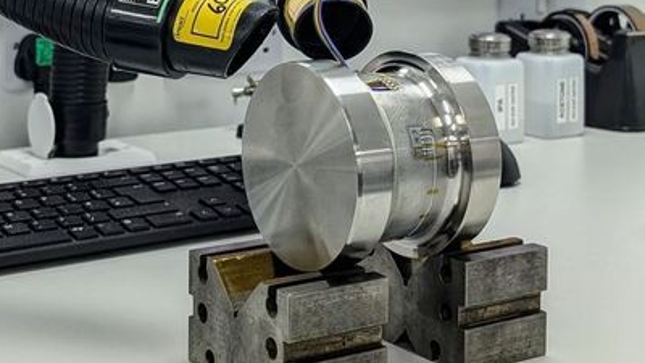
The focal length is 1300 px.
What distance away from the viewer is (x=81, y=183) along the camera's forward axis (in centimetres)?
123

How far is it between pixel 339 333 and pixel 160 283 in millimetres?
278

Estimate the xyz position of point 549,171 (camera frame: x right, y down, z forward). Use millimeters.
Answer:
(257, -11, 1469)

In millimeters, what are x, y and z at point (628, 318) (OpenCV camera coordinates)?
(226, 101, 958)

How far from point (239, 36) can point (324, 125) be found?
88mm

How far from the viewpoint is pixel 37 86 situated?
1519mm

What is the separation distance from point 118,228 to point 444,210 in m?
0.38

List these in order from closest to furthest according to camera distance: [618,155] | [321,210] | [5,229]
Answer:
[321,210] → [5,229] → [618,155]

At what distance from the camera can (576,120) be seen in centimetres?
169

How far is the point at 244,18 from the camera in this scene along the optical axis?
0.83 meters

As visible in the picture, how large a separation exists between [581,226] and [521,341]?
368 mm

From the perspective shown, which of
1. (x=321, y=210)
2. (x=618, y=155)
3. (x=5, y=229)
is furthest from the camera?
(x=618, y=155)

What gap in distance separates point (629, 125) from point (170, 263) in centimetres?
84

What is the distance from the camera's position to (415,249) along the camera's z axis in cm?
89

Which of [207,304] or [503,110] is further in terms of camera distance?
[503,110]

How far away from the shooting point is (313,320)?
2.57 ft

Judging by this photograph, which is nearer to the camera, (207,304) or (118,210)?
(207,304)

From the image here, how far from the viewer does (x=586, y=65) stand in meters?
1.76

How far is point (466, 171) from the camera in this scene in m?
0.84

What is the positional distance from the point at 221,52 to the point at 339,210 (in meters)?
0.13

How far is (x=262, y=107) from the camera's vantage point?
33.4 inches

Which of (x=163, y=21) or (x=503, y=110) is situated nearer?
(x=163, y=21)

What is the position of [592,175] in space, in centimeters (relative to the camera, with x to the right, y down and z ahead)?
(30, -1, 145)
